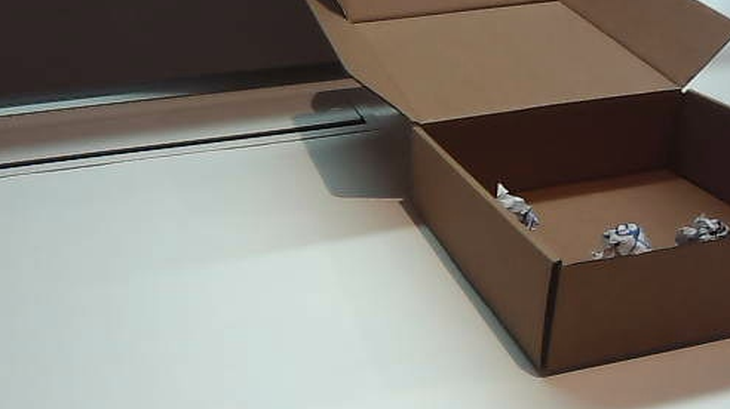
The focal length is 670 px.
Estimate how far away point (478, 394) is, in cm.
31.3
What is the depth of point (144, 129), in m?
0.614
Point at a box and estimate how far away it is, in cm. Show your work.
Pixel: (539, 62)
Edges: (422, 216), (696, 72)
Apparent size = √((696 − 422)² + (216 − 72)²) = 310 px
Real size ≈ 22.1 cm
Depth = focal length × real size / apparent size = 670 × 22.1 / 310 = 47.8 cm
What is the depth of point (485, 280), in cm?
36.3
